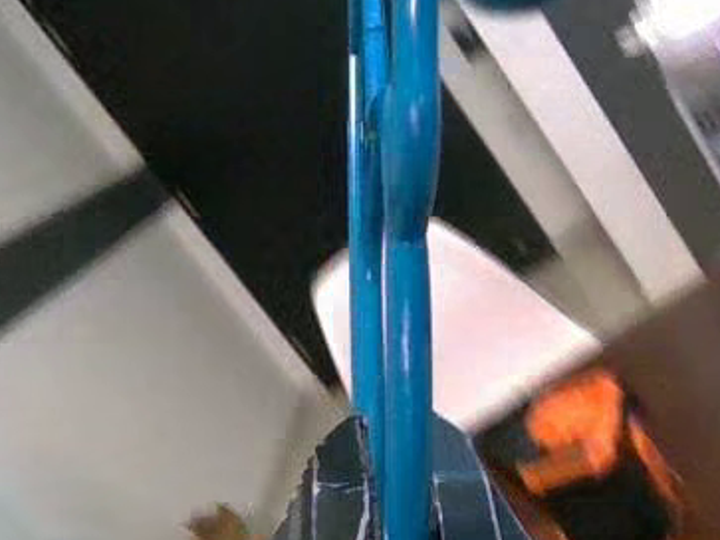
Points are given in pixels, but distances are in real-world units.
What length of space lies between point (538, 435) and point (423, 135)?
0.430m

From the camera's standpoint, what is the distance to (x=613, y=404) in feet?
1.514

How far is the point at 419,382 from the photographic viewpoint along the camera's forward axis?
3.05 inches

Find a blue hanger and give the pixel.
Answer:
(391,195)

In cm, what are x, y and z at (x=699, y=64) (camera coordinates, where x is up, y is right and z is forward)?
(12.7, 20.9, 51.2)

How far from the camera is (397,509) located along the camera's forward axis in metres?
0.076

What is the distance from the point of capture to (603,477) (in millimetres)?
425

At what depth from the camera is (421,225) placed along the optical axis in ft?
0.255

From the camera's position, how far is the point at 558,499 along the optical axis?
433mm

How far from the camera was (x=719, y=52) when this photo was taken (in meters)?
0.508

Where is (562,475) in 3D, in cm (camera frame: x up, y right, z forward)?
(-11.1, 10.8, 43.1)

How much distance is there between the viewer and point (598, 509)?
16.86 inches
